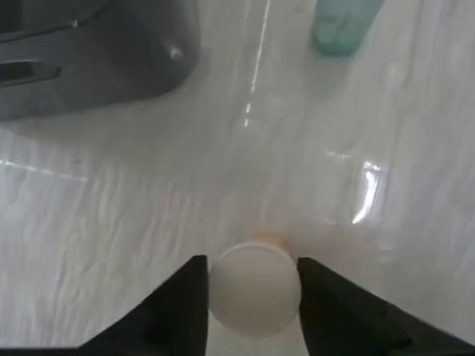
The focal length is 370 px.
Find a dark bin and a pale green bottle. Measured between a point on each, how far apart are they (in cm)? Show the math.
Dark bin: pixel (24, 51), depth ≈ 9.7 cm
Pale green bottle: pixel (344, 26), depth ≈ 14.6 cm
Difference in the image plane ≈ 10.6 cm
Depth difference = 14.6 − 9.7 = 4.9 cm
Distance = √(difference in the image plane² + depth difference²) = √(10.6² + 4.9²) = 11.7 cm
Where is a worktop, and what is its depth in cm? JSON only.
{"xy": [445, 205], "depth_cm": 15.0}
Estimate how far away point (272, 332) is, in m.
0.103
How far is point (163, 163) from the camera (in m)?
0.167
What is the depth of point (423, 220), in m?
0.152
